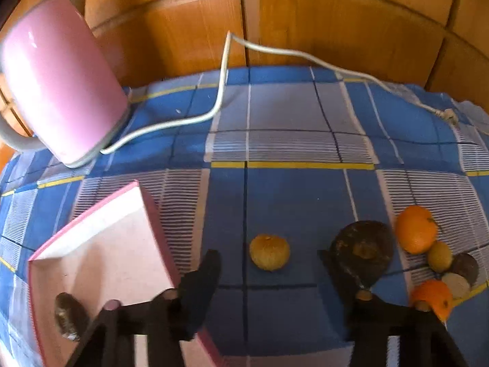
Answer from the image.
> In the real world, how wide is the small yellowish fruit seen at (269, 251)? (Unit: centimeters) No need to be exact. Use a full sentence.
Edge to edge, the small yellowish fruit seen at (269, 251) spans 3 cm.
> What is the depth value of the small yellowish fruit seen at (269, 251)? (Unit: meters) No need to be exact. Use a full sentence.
The small yellowish fruit seen at (269, 251) has a depth from the camera of 0.13 m.
